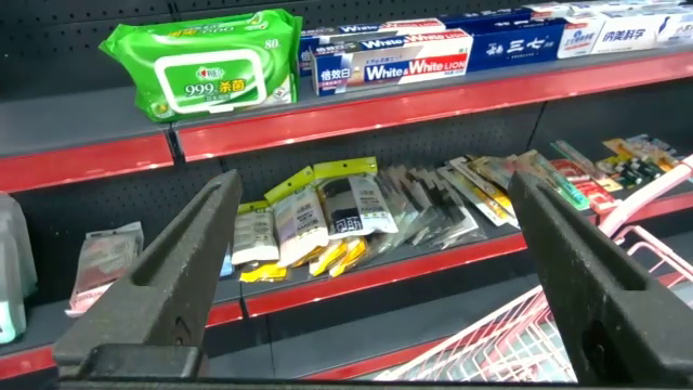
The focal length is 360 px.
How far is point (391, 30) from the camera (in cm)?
50.6
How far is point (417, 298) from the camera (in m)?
1.089
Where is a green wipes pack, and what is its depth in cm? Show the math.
Location: (206, 60)
Edge pixels: (129, 74), (295, 57)
Size in the image = √((295 − 129)² + (74 − 57)²) = 167 px
Physical size ≈ 18.6 cm
Depth = focal length × physical size ÷ size in the image = 360 × 18.6 ÷ 167 = 40.1 cm
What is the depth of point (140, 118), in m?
0.460
